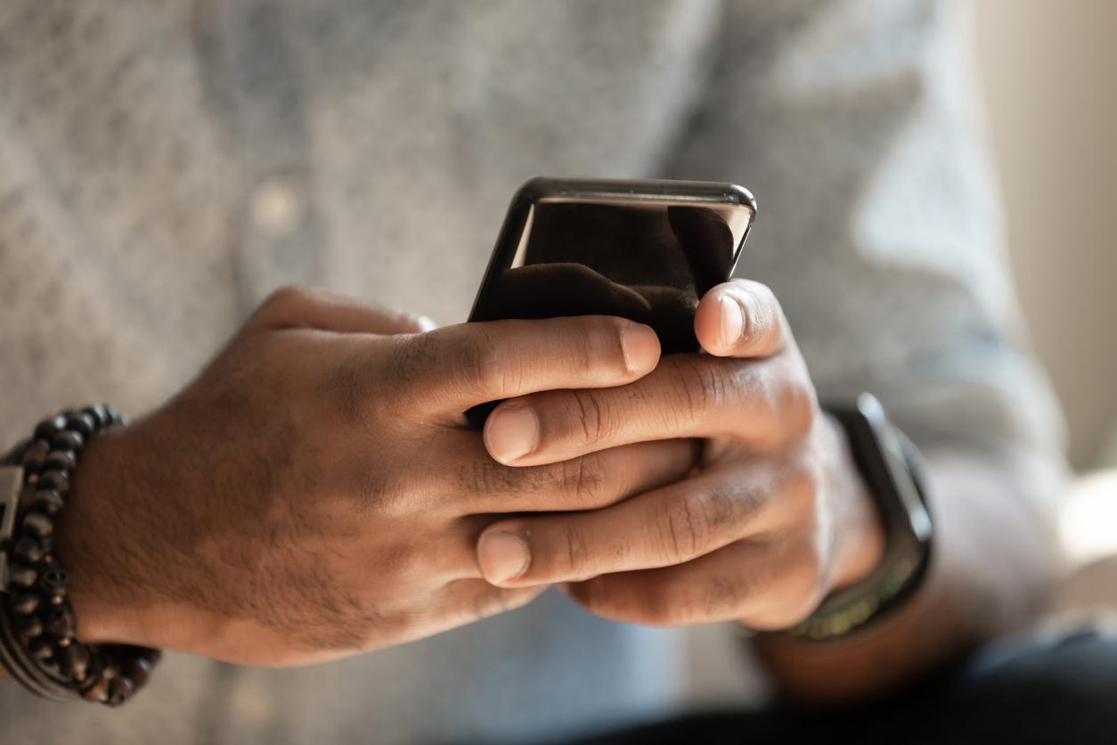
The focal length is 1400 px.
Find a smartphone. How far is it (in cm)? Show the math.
Location: (615, 254)
Edge pixels: (483, 281), (751, 227)
Size in pixels = sqrt((751 - 483)**2 + (281 - 227)**2) = 273 px
True size ~ 7.2 cm
Depth = focal length * true size / size in pixels = 1400 * 7.2 / 273 = 36.9 cm
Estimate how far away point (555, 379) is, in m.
0.373
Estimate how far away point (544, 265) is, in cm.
37.1
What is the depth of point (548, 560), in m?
0.394
